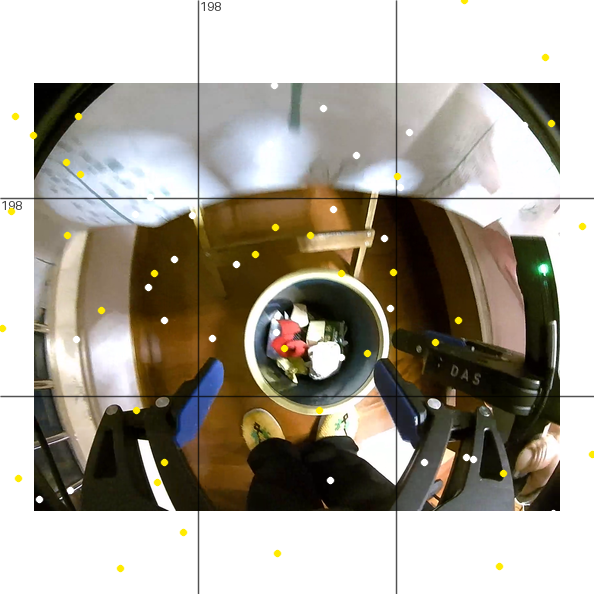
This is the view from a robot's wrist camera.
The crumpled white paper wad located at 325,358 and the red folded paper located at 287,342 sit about 85 mm from each other.
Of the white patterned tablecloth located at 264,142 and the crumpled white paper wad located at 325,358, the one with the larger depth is the crumpled white paper wad.
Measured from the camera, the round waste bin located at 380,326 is 322 mm away.
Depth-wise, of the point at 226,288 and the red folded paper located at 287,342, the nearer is the red folded paper located at 287,342.
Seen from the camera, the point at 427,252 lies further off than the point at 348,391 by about 258 mm.
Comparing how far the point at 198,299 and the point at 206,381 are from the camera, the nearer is the point at 206,381.
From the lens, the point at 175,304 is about 516 mm away.
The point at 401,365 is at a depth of 550 mm.
